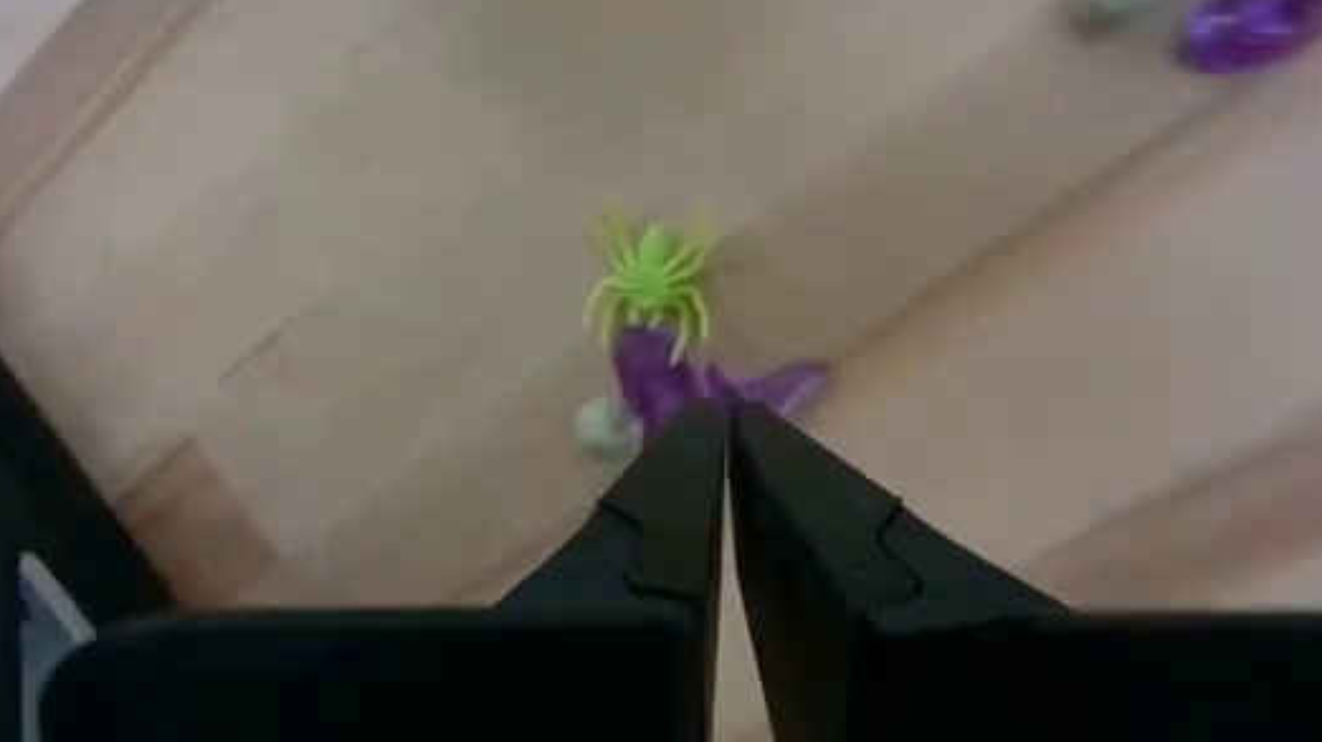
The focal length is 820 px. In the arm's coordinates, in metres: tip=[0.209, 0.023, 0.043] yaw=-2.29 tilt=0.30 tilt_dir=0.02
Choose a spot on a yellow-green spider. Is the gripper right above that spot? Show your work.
Yellow-green spider: at (652, 295)
Where the gripper would land: (760, 350)
Error right in the image: about -0.022 m
Error up in the image: about 0.011 m
Image right, in the arm's axes = (cos(yaw), sin(yaw)) = (cos(-2.29), sin(-2.29)) = (-0.659, -0.752)
Image up, in the arm's axes = (-sin(yaw), cos(yaw)) = (0.752, -0.659)
Move = error right * image right + error up * image up = -0.022 * (-0.659, -0.752) + 0.011 * (0.752, -0.659) = (0.023, 0.009) m
Target = tip + move = (0.209, 0.023) + (0.023, 0.009) = (0.232, 0.032) m
Distance to move = sqrt(0.023^2 + 0.009^2) = 0.025 m
Lined up (within 0.02 m)? 0.025 >= 0.02, so no
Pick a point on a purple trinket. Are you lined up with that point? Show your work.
Purple trinket: at (1254, 24)
Where the gripper would land: (760, 350)
Error right in the image: about 0.085 m
Error up in the image: about 0.061 m
Image right, in the arm's axes = (cos(yaw), sin(yaw)) = (cos(-2.29), sin(-2.29)) = (-0.659, -0.752)
Image up, in the arm's axes = (-sin(yaw), cos(yaw)) = (0.752, -0.659)
Move = error right * image right + error up * image up = 0.085 * (-0.659, -0.752) + 0.061 * (0.752, -0.659) = (-0.010, -0.104) m
Target = tip + move = (0.209, 0.023) + (-0.010, -0.104) = (0.199, -0.081) m
Distance to move = sqrt((-0.010)^2 + (-0.104)^2) = 0.104 m
Lined up (within 0.02 m)? 0.104 >= 0.02, so no
